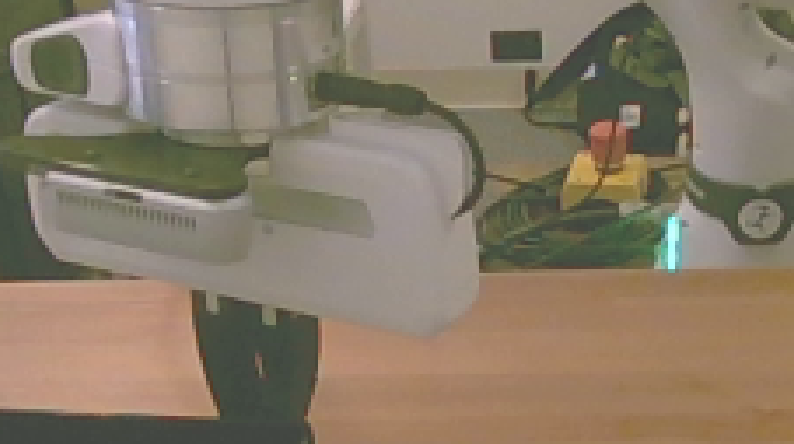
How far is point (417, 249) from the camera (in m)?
0.509
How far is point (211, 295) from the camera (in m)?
0.570
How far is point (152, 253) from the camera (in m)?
0.564
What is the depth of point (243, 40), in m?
0.486
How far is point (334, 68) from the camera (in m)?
0.517
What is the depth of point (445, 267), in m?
0.513
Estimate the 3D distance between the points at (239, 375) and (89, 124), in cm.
11.9
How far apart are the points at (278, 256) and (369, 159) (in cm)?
6.3
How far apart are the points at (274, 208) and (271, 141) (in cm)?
2.8
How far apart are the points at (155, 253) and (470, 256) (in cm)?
13.5
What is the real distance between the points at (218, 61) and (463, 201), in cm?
10.0
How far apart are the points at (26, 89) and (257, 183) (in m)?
0.100
